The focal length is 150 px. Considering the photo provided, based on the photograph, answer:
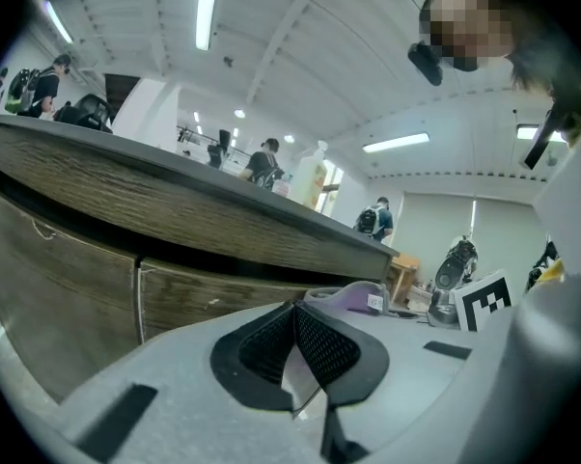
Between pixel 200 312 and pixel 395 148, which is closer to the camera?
pixel 200 312

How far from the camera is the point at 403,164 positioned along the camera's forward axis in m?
2.63

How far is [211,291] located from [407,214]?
159.77 inches

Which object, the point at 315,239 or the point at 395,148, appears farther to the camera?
the point at 395,148

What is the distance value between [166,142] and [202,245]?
4979mm

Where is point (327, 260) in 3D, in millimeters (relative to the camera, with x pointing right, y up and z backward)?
(46, -36, -177)

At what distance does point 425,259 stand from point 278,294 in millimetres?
3706

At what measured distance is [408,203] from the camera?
2964 millimetres

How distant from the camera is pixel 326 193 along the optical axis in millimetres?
5164

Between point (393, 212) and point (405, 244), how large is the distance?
854mm

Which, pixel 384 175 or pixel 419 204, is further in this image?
pixel 384 175

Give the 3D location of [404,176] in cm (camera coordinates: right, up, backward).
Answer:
(290.2, 141.4, -301.8)

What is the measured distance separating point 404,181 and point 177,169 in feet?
14.24

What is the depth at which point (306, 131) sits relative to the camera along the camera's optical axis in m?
2.81

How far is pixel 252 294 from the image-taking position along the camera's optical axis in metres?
0.14

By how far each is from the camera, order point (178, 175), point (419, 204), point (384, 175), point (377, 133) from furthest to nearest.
point (384, 175)
point (419, 204)
point (377, 133)
point (178, 175)

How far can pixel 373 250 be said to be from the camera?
0.727 ft

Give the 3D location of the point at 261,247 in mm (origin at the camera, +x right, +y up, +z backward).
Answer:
(-27, -14, -134)

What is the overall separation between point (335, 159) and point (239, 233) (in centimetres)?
377.9

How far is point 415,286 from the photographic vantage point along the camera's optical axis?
87.75 inches

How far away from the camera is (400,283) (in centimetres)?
224.5

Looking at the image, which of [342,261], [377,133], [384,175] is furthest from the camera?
[384,175]

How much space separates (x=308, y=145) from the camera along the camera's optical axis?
2.94m
